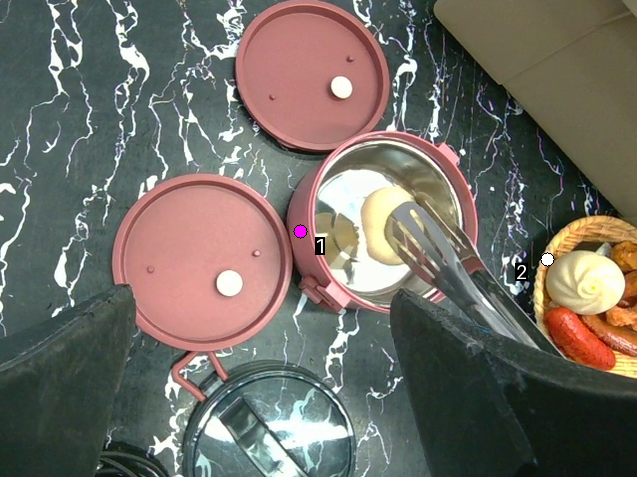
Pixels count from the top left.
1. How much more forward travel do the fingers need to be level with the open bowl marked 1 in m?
0.142 metres
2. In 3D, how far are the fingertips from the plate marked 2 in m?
0.381 metres
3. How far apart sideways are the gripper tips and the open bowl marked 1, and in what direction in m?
Right by 0.028 metres
